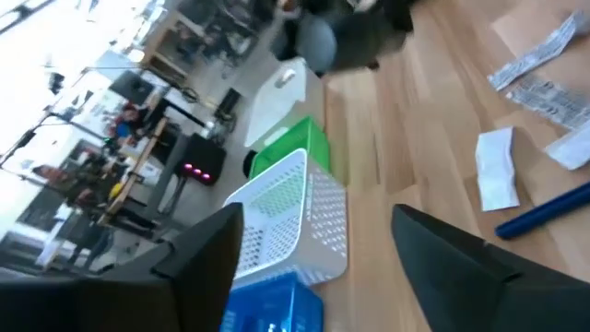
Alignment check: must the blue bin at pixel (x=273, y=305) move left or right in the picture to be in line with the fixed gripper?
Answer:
Right
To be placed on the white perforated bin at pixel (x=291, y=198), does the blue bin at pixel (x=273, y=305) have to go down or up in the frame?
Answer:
Up
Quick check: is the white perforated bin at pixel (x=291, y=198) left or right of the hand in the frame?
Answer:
Left
